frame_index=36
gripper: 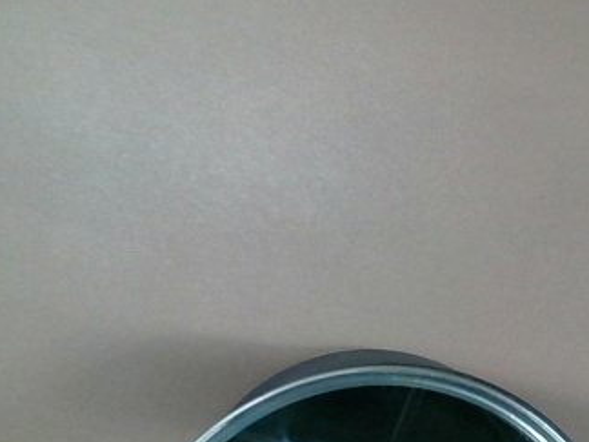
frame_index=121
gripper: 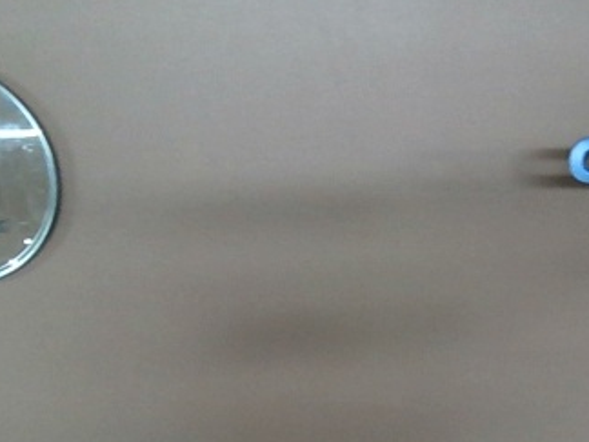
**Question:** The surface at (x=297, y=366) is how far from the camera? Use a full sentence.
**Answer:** The range from the camera to the surface at (x=297, y=366) is 58.9 centimetres.

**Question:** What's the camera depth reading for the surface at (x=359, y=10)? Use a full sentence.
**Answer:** Measured from the camera, the surface at (x=359, y=10) is 52.1 centimetres away.

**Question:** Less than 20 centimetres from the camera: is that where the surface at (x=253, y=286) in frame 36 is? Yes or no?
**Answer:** no

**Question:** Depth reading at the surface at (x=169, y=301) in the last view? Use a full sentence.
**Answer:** The range from the camera to the surface at (x=169, y=301) in the last view is 58.3 centimetres.

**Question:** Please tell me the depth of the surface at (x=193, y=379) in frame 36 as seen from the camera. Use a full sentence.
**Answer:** Looking through the camera, the surface at (x=193, y=379) in frame 36 is about 31.2 centimetres away.

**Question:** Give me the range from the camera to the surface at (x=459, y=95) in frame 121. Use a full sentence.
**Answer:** The estimated depth of the surface at (x=459, y=95) in frame 121 from the camera is 52.9 centimetres.

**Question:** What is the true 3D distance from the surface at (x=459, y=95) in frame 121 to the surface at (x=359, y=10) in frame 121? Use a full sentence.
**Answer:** Between the surface at (x=459, y=95) in frame 121 and the surface at (x=359, y=10) in frame 121, the distance is 9.6 centimetres.

